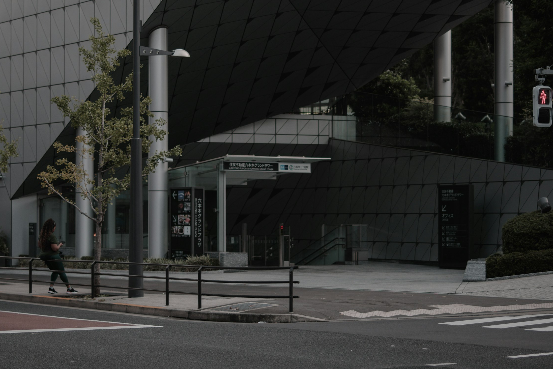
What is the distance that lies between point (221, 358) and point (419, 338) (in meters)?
3.79

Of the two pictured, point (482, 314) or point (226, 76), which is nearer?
point (482, 314)

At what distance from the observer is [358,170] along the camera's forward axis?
43.8 metres

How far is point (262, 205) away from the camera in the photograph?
152ft

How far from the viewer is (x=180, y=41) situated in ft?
118

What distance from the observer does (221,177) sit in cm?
3407

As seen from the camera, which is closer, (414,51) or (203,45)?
(203,45)

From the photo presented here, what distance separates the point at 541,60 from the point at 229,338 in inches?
859

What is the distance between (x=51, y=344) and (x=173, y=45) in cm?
2416

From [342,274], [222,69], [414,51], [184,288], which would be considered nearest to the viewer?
[184,288]

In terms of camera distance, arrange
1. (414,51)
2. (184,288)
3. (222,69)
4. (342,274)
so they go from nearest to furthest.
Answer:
(184,288)
(342,274)
(222,69)
(414,51)

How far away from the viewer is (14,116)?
1598 inches

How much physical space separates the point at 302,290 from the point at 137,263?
214 inches

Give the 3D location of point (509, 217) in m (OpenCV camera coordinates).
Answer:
(8.74, 1.25, 35.80)

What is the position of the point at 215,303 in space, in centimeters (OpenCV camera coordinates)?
(-127, 247, 1929)

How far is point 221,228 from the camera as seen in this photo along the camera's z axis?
33.7 m

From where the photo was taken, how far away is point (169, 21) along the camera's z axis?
34403mm

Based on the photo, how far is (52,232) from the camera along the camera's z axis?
73.9ft

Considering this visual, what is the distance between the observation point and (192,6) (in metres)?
33.8

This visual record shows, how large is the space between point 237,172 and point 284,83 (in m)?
10.1

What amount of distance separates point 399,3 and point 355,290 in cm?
1842

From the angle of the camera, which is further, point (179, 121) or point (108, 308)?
point (179, 121)

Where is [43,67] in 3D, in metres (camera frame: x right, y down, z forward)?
(-9.88, -4.96, 38.85)
